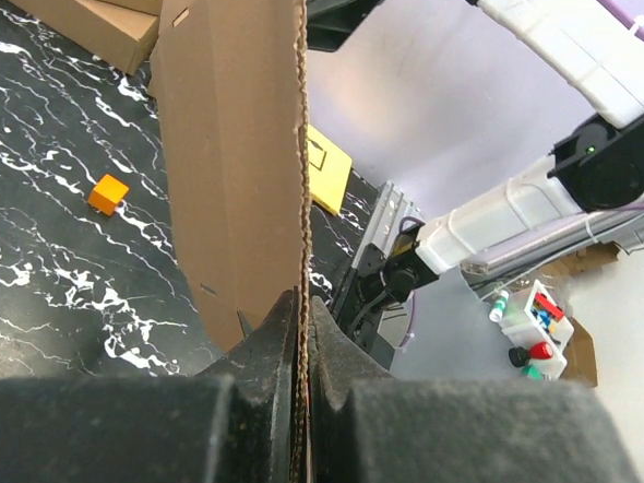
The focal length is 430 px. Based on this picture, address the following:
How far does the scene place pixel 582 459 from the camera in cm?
3.0

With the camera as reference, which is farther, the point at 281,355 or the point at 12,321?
the point at 12,321

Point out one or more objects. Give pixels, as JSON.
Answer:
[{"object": "box", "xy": [234, 148]}]

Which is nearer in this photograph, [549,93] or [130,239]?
[130,239]

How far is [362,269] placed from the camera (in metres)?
0.716

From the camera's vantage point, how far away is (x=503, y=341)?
90.6 centimetres

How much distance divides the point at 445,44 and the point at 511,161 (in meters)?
0.243

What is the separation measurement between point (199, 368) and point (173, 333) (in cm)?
4.9

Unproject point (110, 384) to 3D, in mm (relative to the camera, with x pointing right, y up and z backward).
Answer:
(-17, -11, -33)

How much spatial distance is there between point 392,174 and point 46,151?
615 millimetres

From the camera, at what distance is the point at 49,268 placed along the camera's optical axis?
0.420m

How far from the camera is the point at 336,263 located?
69.1 centimetres

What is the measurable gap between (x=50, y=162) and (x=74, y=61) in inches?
6.60

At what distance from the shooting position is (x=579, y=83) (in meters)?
0.402

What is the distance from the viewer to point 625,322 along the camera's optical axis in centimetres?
91.7

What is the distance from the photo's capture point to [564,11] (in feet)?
1.229

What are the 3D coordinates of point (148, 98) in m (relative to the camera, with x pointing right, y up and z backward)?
(-0.246, 0.202, -0.599)

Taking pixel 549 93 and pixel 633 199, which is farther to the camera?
pixel 549 93
